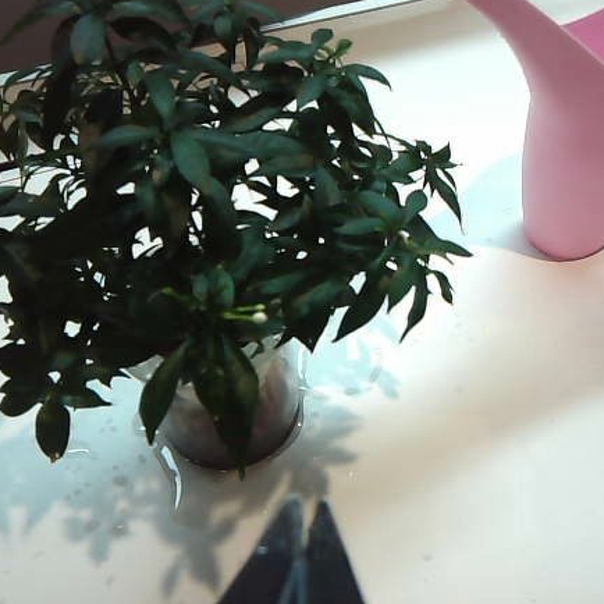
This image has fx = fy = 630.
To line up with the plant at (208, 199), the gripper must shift left.
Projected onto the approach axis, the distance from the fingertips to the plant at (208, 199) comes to 11.7 cm.
